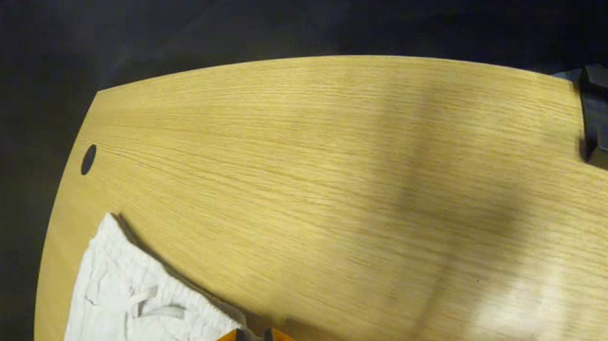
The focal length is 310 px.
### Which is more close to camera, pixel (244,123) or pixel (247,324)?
pixel (247,324)

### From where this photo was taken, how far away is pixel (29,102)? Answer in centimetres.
38.0 cm

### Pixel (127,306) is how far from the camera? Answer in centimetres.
20.9 cm

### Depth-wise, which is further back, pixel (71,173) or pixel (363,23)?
pixel (363,23)

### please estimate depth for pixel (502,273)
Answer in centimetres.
12.0 cm

